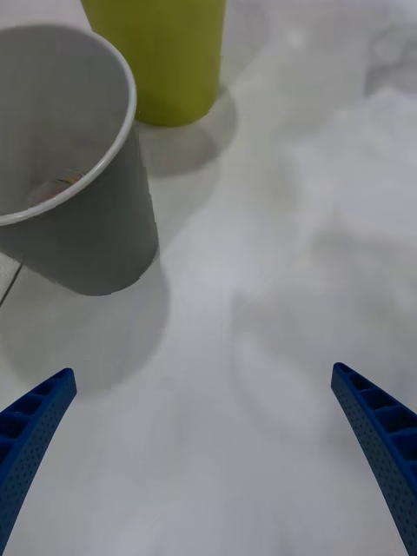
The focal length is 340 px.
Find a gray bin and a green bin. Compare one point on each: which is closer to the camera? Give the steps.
Gray bin: at (82, 218), depth ≈ 26.3 cm
Green bin: at (168, 56), depth ≈ 42.5 cm
Comparison: 26.3 < 42.5
Answer: gray bin
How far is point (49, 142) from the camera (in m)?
0.40
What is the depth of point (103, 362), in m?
0.42
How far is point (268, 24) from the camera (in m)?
0.61
